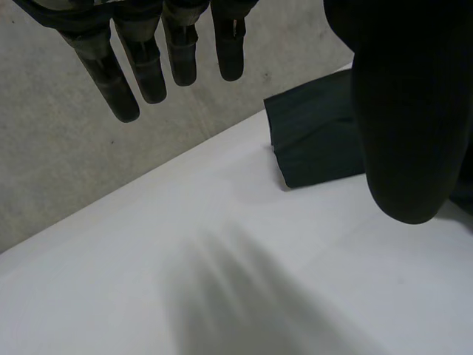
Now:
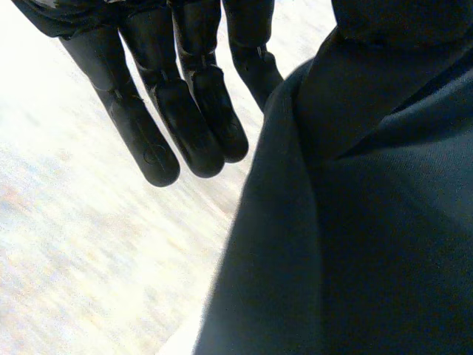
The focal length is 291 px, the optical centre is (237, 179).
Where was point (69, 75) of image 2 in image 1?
out of view
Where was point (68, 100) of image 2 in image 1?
out of view
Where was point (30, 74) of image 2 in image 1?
out of view
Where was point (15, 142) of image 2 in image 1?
out of view
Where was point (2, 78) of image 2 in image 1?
out of view
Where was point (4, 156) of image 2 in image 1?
out of view
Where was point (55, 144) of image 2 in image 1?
out of view
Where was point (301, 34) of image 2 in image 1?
out of view
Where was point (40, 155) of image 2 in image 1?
out of view
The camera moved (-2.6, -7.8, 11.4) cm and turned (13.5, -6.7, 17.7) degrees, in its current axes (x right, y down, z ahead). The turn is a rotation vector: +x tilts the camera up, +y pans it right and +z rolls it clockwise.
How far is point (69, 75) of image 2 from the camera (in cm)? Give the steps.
Same point in image 1: out of view, so can't triangulate
Depth ≈ 54.5 cm
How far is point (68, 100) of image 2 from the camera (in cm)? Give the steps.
Same point in image 1: out of view, so can't triangulate
Depth ≈ 54.0 cm
